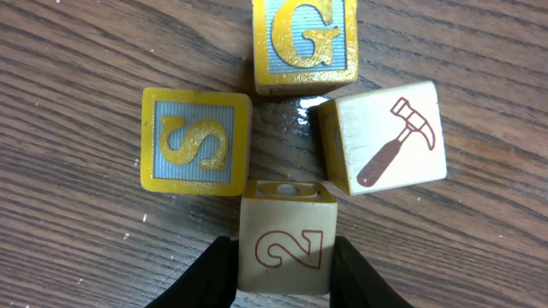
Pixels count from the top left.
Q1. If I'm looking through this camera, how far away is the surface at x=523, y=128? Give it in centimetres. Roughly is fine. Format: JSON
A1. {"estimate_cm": 11}

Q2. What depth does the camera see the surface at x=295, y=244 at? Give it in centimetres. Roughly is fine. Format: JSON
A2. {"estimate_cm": 9}

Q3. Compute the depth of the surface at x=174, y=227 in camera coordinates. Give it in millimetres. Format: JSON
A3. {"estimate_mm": 113}

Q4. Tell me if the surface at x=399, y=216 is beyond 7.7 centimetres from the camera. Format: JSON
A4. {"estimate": true}

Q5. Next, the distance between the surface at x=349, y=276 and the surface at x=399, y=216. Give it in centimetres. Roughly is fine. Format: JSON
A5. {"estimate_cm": 6}

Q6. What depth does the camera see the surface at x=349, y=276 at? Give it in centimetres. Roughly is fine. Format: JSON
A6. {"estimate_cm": 7}

